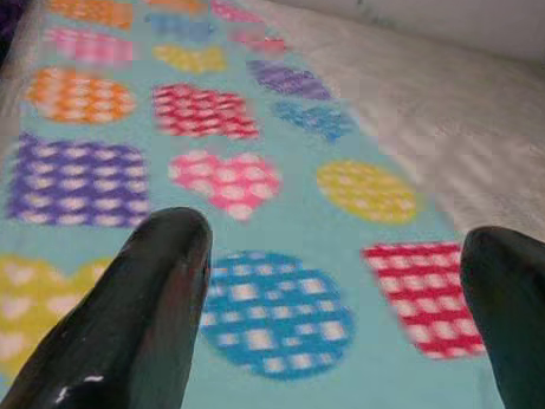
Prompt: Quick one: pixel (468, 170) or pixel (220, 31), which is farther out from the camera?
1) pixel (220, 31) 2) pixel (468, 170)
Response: 1) pixel (220, 31)

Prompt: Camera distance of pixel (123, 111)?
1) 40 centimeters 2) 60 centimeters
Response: 2) 60 centimeters

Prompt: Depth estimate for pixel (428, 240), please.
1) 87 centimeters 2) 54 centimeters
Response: 2) 54 centimeters

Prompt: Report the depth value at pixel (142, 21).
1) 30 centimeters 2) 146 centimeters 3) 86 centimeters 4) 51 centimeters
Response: 3) 86 centimeters

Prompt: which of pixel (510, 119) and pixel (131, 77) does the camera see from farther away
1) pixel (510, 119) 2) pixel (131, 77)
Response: 1) pixel (510, 119)

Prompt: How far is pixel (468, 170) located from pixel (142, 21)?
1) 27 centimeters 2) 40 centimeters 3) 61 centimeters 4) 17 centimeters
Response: 3) 61 centimeters

